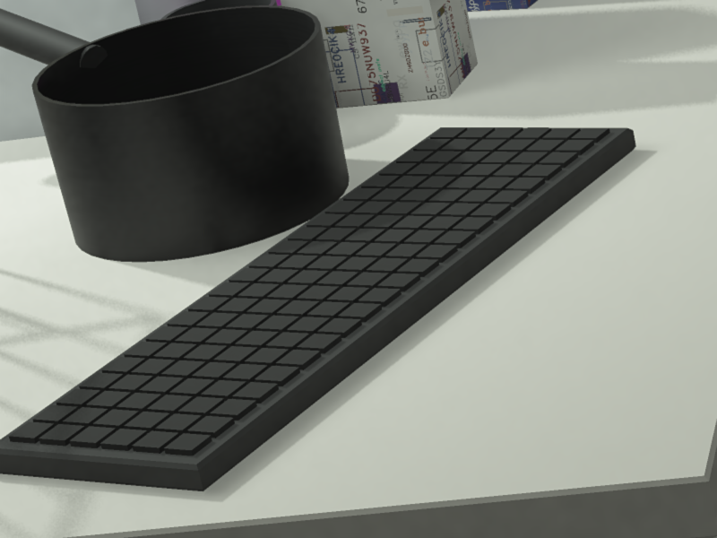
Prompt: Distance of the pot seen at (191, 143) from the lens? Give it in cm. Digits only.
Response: 170

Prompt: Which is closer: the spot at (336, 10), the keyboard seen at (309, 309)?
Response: keyboard seen at (309, 309)

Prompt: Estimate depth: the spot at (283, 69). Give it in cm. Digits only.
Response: 171

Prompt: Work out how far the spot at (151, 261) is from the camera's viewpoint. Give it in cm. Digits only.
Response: 173

